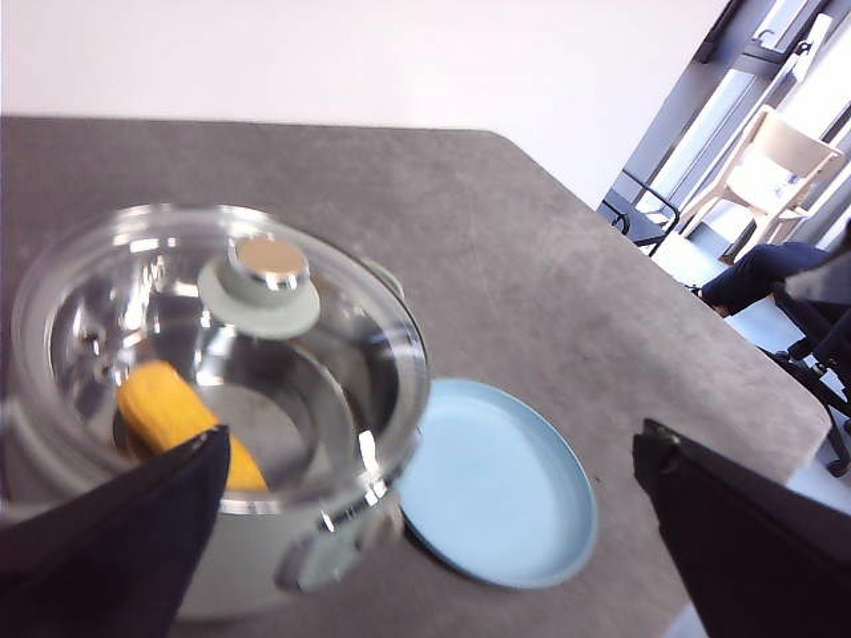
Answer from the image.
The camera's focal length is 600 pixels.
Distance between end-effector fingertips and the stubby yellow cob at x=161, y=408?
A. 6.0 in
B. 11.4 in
B
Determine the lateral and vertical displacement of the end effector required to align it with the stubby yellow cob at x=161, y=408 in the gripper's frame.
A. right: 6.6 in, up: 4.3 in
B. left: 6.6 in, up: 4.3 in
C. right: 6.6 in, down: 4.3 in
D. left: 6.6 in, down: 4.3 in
D
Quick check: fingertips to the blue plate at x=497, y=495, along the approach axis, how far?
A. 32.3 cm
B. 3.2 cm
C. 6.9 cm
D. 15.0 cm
A
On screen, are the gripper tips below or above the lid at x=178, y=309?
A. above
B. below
B
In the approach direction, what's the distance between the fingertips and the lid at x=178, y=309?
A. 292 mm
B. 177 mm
A
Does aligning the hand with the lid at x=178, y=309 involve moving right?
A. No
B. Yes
A
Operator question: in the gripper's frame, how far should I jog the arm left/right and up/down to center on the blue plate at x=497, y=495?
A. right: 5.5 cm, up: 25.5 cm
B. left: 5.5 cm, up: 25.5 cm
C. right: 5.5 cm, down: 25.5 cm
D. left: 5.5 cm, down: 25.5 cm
C
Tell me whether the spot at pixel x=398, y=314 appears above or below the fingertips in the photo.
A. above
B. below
A
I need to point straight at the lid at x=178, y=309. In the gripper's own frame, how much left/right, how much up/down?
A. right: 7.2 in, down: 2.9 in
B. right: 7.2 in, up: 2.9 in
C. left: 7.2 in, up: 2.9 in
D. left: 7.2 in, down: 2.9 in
D
